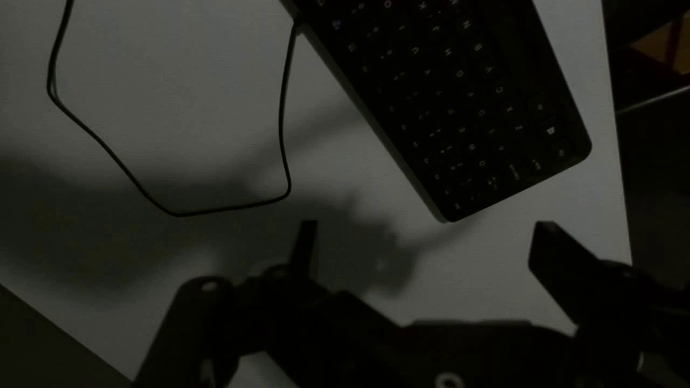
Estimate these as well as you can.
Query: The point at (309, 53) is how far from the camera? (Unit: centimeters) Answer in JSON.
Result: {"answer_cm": 32.1}
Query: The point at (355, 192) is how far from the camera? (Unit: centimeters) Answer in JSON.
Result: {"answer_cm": 39.9}
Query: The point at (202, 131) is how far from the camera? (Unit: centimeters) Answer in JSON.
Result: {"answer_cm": 37.7}
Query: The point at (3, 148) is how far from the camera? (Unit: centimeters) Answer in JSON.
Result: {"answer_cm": 42.0}
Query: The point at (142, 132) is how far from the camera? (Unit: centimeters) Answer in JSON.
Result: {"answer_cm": 38.7}
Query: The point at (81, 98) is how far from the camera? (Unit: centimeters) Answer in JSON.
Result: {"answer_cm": 37.3}
